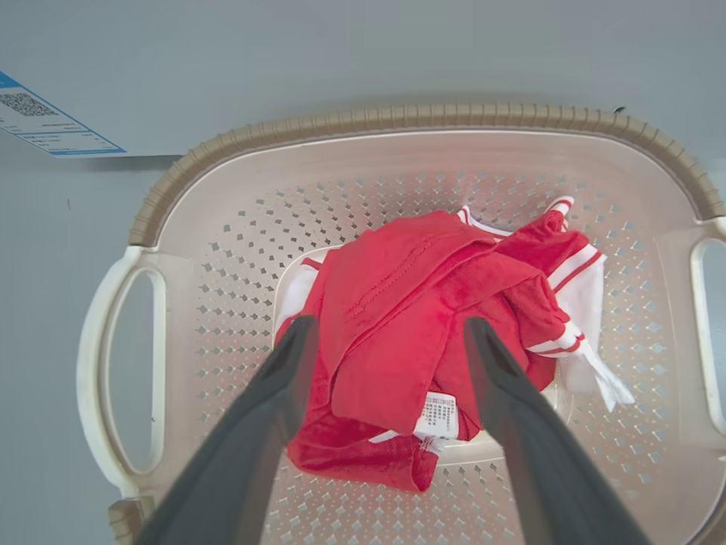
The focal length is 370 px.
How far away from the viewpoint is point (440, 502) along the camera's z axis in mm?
221

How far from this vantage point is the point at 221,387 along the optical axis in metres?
0.234

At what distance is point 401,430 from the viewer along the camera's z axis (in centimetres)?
18.2

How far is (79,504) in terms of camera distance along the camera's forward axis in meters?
0.302

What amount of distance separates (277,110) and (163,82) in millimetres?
62

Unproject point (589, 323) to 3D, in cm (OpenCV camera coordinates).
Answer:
(14.0, 3.2, 21.7)

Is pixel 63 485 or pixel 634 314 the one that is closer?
pixel 634 314

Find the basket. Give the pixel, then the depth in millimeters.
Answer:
[443,116], 173 millimeters

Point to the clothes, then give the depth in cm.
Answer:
(399,294), 17.5 cm

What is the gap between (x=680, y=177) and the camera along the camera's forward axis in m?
0.154

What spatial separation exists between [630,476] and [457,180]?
0.184 metres

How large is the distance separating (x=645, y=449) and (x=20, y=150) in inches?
20.59

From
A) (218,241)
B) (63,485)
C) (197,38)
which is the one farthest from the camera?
(63,485)

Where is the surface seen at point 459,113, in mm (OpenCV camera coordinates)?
(45, -75, 171)

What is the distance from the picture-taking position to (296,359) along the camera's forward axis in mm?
86

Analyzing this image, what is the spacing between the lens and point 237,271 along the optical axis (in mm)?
247

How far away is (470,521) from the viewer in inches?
7.94

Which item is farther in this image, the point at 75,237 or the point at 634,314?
the point at 75,237

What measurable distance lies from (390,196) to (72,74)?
0.186 meters
